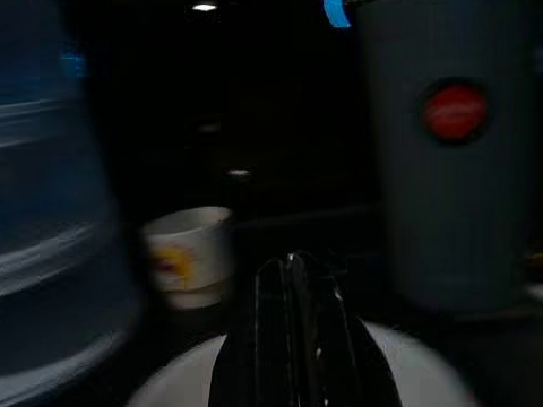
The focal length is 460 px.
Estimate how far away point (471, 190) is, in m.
0.321
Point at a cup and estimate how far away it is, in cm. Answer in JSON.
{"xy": [187, 242], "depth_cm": 42.8}
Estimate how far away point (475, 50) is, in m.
0.290
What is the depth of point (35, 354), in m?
0.387
